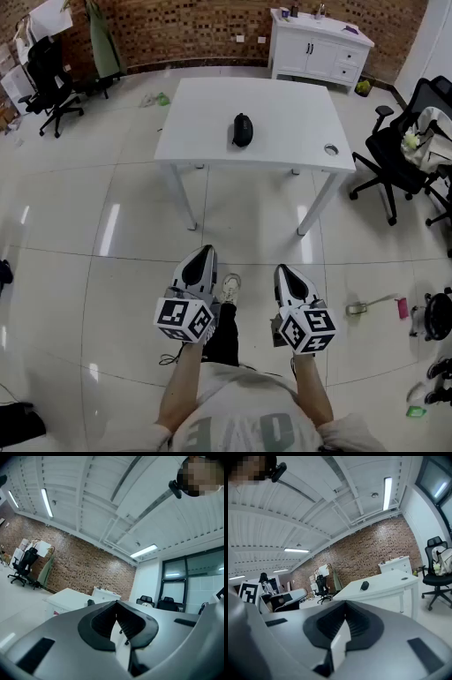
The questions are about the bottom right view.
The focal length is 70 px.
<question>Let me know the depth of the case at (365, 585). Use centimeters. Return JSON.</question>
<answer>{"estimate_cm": 61.0}</answer>
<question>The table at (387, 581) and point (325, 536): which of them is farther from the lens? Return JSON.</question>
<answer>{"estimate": "point (325, 536)"}</answer>
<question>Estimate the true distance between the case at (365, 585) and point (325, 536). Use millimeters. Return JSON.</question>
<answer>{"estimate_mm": 2891}</answer>
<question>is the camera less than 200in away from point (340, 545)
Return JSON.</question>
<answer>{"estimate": true}</answer>
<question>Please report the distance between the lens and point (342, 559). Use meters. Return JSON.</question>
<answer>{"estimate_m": 2.980}</answer>
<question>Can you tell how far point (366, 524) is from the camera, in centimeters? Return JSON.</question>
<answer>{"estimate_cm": 221.7}</answer>
